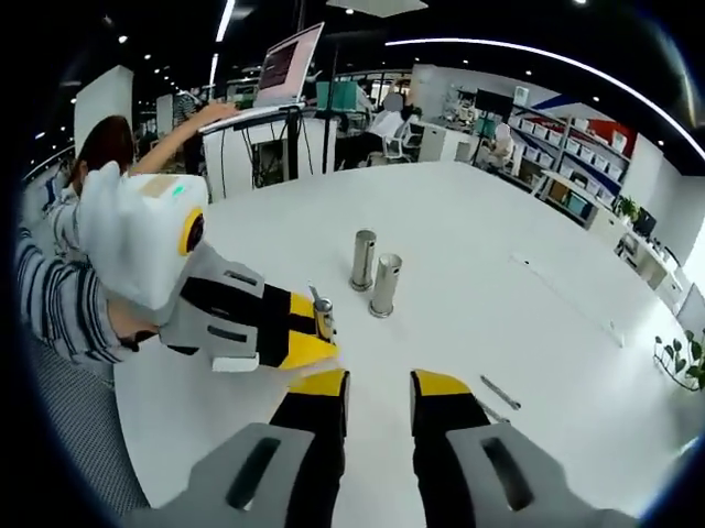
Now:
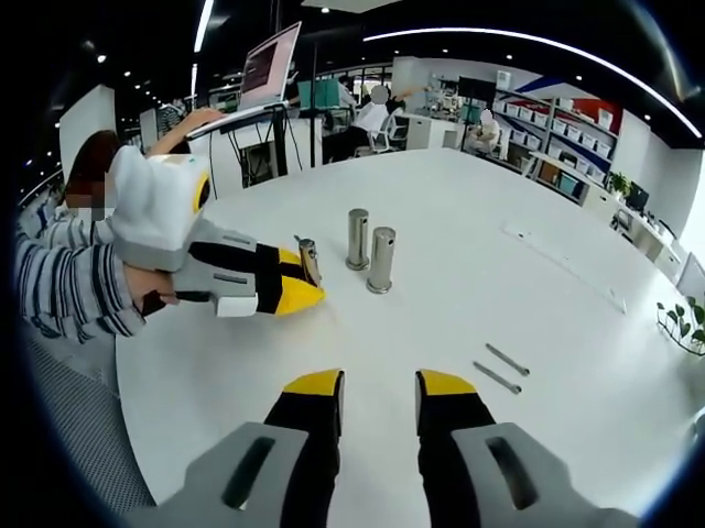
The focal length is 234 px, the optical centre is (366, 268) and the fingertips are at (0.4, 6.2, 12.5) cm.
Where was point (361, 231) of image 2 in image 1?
[367, 254]
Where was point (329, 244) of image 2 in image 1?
[334, 261]
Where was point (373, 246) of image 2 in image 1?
[378, 272]
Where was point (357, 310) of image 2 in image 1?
[358, 335]
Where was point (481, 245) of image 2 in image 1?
[486, 271]
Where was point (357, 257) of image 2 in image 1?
[361, 278]
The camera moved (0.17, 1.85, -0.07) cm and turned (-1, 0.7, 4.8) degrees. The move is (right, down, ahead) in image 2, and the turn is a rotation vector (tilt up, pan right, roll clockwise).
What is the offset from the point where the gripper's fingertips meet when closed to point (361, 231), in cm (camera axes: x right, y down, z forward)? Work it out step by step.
Same point in image 1: (367, 254)
Lens distortion: small
Without the rotation = (367, 254) rotated by (1, -0.7, -4.8) degrees = (363, 250)
Disparity in y = 250 - 231 = 19 px
Pixels from centre = 250 - 268 = -18 px
Depth = (focal length × move down - pixels from centre × move ahead) / disparity = (234 × 1.85 - (-18) × (-0.07)) / 19 = (432.9 - 1.26) / 19 = 431.64 / 19 = 22.7 cm
Right of the camera = (x - centre x) × depth / focal length = (361 - 366) × 22.7 / 234 = -0.5 cm
Down from the camera = (y - centre y) × depth / focal length = (231 - 268) × 22.7 / 234 = -3.6 cm
From the fingertips = (right, down, depth) - fingertips = (-0.5, -3.6, 22.7) - (0.4, 6.2, 12.5) = (-0.9, -9.8, 10.2) cm
Would closing now pinch that exact spot? no
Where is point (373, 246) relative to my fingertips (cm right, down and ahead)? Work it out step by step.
Same point in image 1: (378, 272)
Lens distortion: small
Without the rotation = (378, 272) rotated by (1, -0.7, -4.8) degrees = (375, 267)
Disparity in y = 267 - 246 = 21 px
Pixels from centre = 267 - 268 = -1 px
Depth = (focal length × move down - pixels from centre × move ahead) / disparity = (234 × 1.85 - (-1) × (-0.07)) / 21 = (432.9 - 0.07) / 21 = 432.83 / 21 = 20.6 cm
Right of the camera = (x - centre x) × depth / focal length = (373 - 366) × 20.6 / 234 = 0.6 cm
Down from the camera = (y - centre y) × depth / focal length = (246 - 268) × 20.6 / 234 = -1.9 cm
From the fingertips = (right, down, depth) - fingertips = (0.6, -1.9, 20.6) - (0.4, 6.2, 12.5) = (0.2, -8.1, 8.1) cm
Would closing now pinch that exact spot? no
